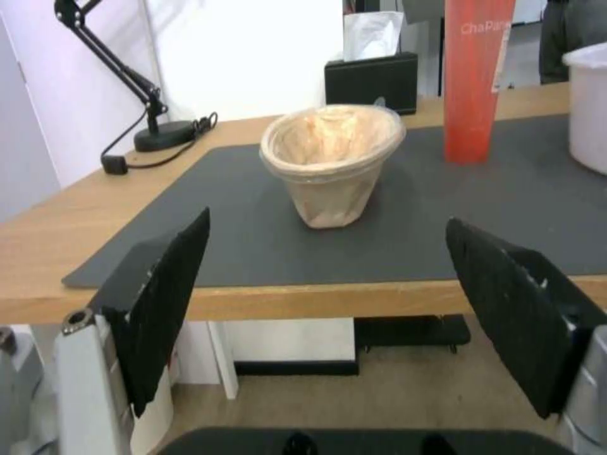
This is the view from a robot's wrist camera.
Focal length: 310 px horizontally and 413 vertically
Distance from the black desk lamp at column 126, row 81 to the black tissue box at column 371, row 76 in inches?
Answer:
roughly 21.8 inches
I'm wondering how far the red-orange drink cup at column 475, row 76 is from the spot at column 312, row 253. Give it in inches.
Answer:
roughly 10.3 inches
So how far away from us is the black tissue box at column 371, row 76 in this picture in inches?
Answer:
roughly 26.4 inches
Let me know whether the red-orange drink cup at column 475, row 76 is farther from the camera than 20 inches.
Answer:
no
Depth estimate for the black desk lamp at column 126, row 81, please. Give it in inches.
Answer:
roughly 27.6 inches
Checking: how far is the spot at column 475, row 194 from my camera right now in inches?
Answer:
roughly 13.5 inches
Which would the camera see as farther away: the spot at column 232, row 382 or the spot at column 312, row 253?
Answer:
the spot at column 232, row 382
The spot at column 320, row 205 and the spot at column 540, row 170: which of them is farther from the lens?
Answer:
the spot at column 540, row 170
